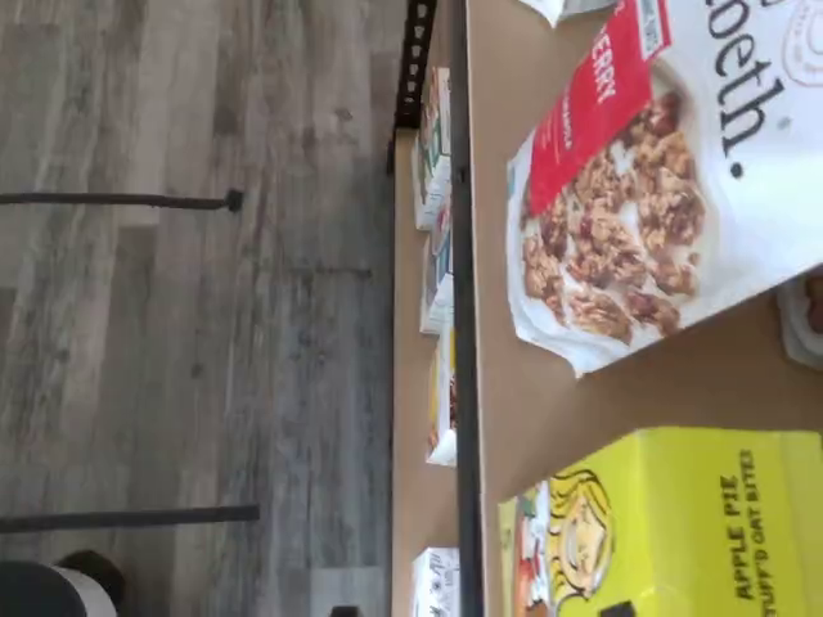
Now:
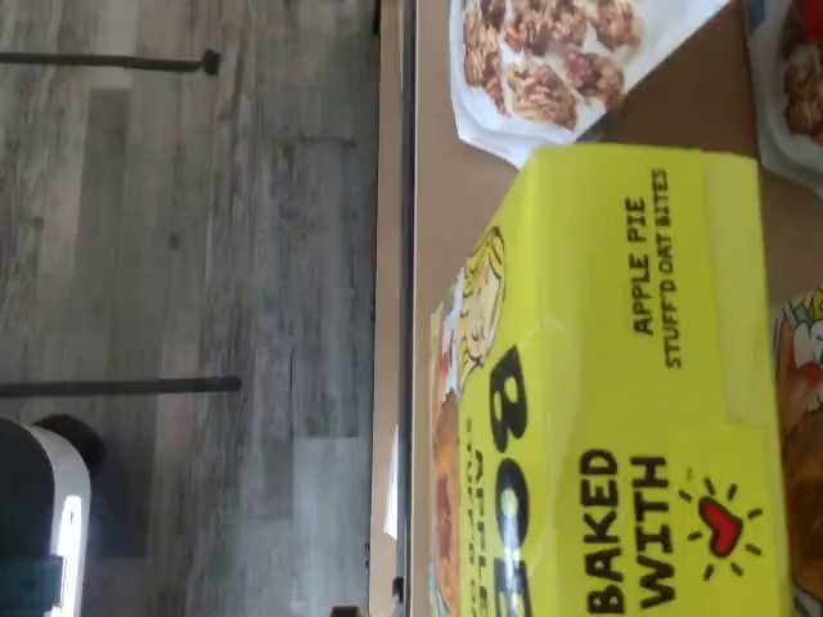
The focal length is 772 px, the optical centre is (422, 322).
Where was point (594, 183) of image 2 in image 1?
[692, 462]
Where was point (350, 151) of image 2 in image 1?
[366, 280]
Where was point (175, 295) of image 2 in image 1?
[196, 423]
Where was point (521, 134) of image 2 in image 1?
[578, 340]
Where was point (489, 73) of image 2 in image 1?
[549, 291]
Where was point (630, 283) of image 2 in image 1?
[730, 553]
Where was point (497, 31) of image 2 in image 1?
[558, 261]
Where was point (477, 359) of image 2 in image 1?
[579, 589]
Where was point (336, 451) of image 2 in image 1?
[353, 581]
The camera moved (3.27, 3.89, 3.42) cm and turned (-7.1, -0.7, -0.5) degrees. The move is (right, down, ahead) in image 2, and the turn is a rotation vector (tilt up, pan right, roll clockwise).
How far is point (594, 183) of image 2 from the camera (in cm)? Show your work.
In image 1: (692, 462)
Lens distortion: small
With the camera's turn undone = (692, 462) rotated by (7.1, 0.7, 0.5) degrees = (698, 368)
Parallax in y = 368 - 183 = 185 px
Pixels from centre = 368 - 322 = 46 px
Depth = (focal length · move down - pixels from centre · move ahead) / parallax = (772 · 3.89 - 46 · 3.42) / 185 = (3003.08 - 157.32) / 185 = 2845.76 / 185 = 15.4 cm
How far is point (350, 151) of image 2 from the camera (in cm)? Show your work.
In image 1: (366, 280)
Lens distortion: small
With the camera's turn undone = (366, 280) rotated by (7.1, 0.7, 0.5) degrees = (376, 183)
Parallax in y = 183 - 151 = 32 px
Pixels from centre = 183 - 322 = -139 px
Depth = (focal length · move down - pixels from centre · move ahead) / parallax = (772 · 3.89 - (-139) · 3.42) / 32 = (3003.08 - (-475.38)) / 32 = 3478.46 / 32 = 108.7 cm
